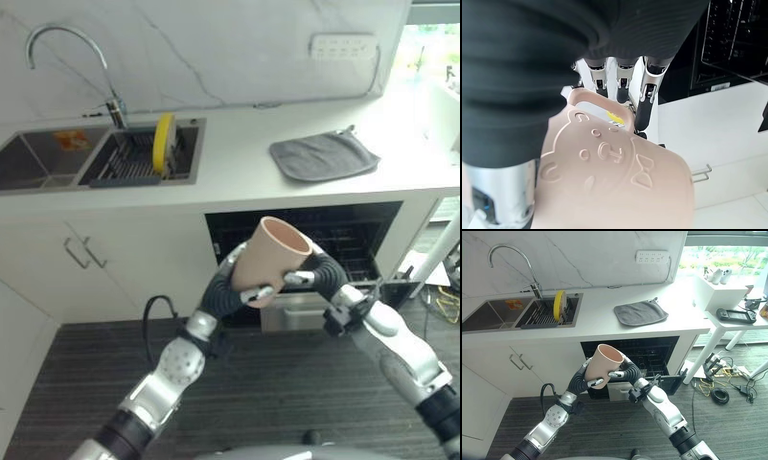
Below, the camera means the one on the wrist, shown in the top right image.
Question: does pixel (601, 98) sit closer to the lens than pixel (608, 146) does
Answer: no

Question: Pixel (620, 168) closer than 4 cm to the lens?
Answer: no

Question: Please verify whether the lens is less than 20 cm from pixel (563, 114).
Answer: yes

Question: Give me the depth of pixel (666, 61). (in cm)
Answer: about 9.5 cm

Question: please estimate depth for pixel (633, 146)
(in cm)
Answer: about 10.3 cm

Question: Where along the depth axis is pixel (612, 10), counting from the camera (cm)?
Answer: about 5.3 cm

